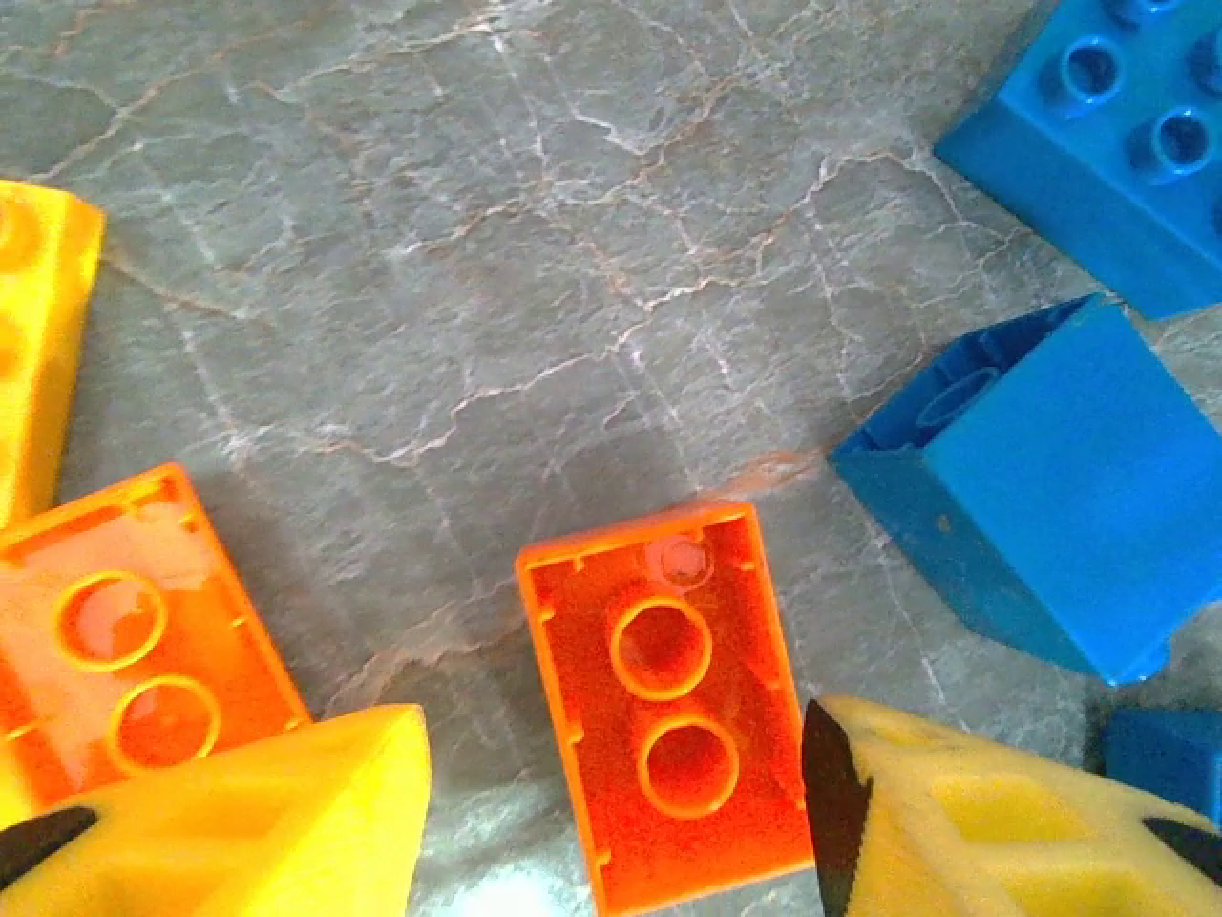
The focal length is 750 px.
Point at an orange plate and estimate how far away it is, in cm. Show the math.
Position in the image: (732, 816)
Edge pixels: (559, 734), (791, 679)
Apparent size = √((791 − 559)² + (734 − 679)²) = 238 px
Physical size ≈ 3.2 cm
Depth = focal length × physical size ÷ apparent size = 750 × 3.2 ÷ 238 = 10.1 cm
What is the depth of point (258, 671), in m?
0.104
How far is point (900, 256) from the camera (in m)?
0.123
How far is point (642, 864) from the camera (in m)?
0.106
